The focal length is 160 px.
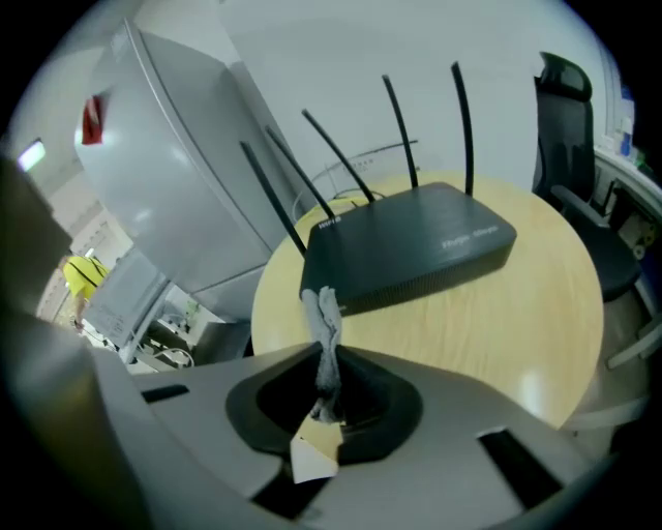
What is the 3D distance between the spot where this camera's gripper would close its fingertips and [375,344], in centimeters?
7.1

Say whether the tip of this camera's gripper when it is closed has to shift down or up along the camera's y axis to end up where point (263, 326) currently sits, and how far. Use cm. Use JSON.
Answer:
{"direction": "down", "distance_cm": 4.5}

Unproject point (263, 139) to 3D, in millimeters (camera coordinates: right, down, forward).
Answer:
(-319, -590, 595)

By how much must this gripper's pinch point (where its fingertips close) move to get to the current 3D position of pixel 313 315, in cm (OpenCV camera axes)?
(-0.6, -1.1, 1.4)

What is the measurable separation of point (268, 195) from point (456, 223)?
24.4 cm

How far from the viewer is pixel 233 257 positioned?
407 millimetres

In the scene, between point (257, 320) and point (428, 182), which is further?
point (428, 182)

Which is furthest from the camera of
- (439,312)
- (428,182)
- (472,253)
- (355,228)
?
(428,182)

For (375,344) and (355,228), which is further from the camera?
(355,228)

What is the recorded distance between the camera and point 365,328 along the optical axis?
0.524 feet

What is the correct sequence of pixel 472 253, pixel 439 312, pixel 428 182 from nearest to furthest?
pixel 472 253 → pixel 439 312 → pixel 428 182

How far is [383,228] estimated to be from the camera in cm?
19.3

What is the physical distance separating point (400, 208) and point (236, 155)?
1.646 ft

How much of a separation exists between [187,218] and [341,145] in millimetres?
510

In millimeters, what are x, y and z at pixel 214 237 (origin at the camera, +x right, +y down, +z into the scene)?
(-312, -69, 363)

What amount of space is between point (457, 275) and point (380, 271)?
80 mm

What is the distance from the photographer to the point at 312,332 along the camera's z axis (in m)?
0.114

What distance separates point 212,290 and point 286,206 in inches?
17.90

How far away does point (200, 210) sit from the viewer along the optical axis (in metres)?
0.310

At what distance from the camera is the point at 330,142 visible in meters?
0.210

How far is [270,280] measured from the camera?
11.75 inches

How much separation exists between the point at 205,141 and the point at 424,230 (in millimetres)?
509

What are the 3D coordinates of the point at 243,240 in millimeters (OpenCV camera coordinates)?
(-224, -58, 371)

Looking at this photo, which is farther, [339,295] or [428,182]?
[428,182]

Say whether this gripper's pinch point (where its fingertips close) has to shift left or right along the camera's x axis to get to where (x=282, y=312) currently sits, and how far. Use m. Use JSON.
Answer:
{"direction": "left", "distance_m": 0.065}

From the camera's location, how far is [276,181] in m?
0.626

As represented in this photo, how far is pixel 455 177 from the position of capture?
300mm
